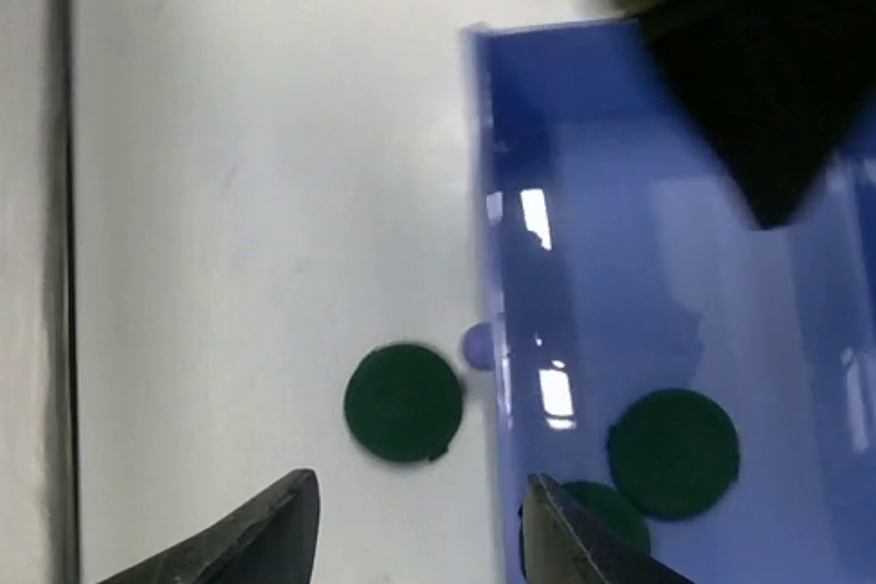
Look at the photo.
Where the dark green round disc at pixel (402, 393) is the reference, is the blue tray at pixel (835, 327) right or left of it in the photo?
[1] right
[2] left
1

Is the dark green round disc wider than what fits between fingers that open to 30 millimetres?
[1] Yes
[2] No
1

